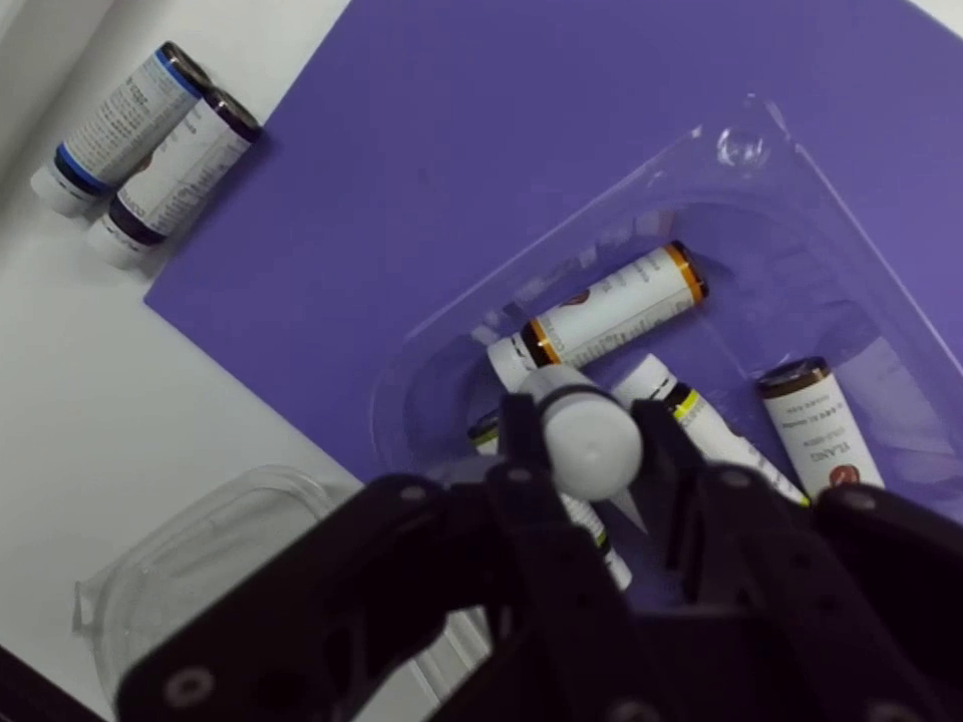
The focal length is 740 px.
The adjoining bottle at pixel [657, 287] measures 1 inch across.
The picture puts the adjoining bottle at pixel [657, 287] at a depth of 10 inches.
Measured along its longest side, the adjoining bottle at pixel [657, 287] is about 3 inches.
